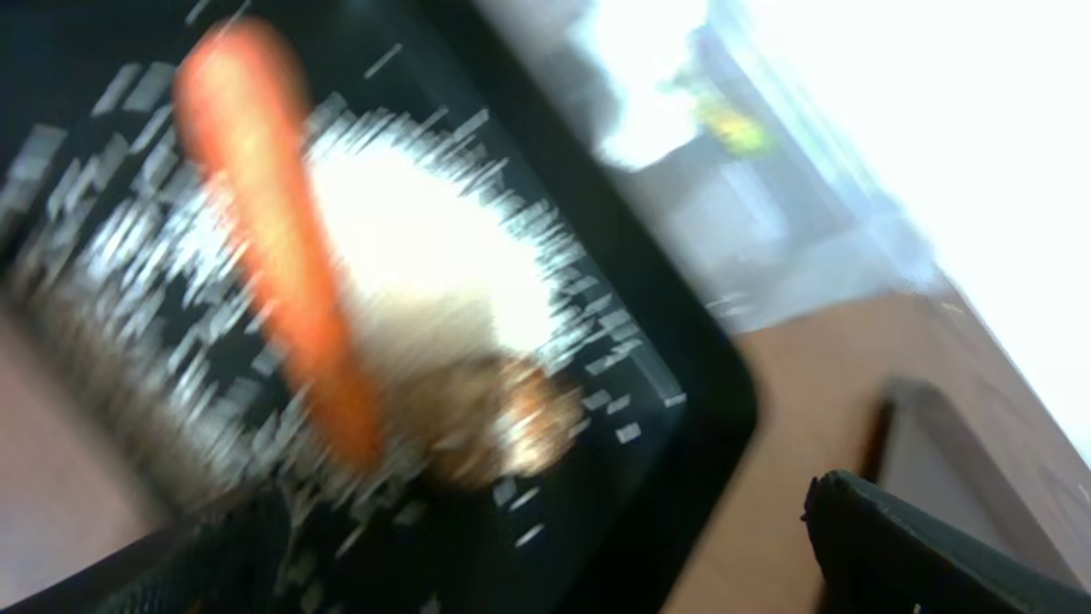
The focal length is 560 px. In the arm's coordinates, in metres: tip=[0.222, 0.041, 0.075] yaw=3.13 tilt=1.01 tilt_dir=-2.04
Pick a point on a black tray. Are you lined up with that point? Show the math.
Black tray: at (623, 503)
Going straight down, the gripper lands at: (368, 518)
Offset right in the picture ≈ 0.097 m
Offset up in the picture ≈ 0.008 m
Picture right, in the arm's axes = (cos(yaw), sin(yaw)) = (cos(3.13), sin(3.13)) = (-1.000, 0.012)
Picture up, in the arm's axes = (-sin(yaw), cos(yaw)) = (-0.012, -1.000)
Move = offset right · picture right + offset up · picture up = 0.097 · (-1.000, 0.012) + 0.008 · (-0.012, -1.000) = (-0.097, -0.007) m
Target = tip + move = (0.222, 0.041) + (-0.097, -0.007) = (0.125, 0.034) m
Length of the move = √((-0.097)² + (-0.007)²) = 0.097 m
Lined up (within 0.02 m)? 0.097 ≥ 0.02, so no
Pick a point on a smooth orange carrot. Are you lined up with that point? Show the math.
Smooth orange carrot: at (236, 82)
Going straight down, the gripper lands at: (368, 518)
Offset right in the picture ≈ -0.063 m
Offset up in the picture ≈ 0.113 m
Picture right, in the arm's axes = (cos(yaw), sin(yaw)) = (cos(3.13), sin(3.13)) = (-1.000, 0.012)
Picture up, in the arm's axes = (-sin(yaw), cos(yaw)) = (-0.012, -1.000)
Move = offset right · picture right + offset up · picture up = -0.063 · (-1.000, 0.012) + 0.113 · (-0.012, -1.000) = (0.062, -0.114) m
Target = tip + move = (0.222, 0.041) + (0.062, -0.114) = (0.284, -0.073) m
Length of the move = √(0.062² + (-0.114)²) = 0.130 m
Lined up (within 0.02 m)? 0.130 ≥ 0.02, so no
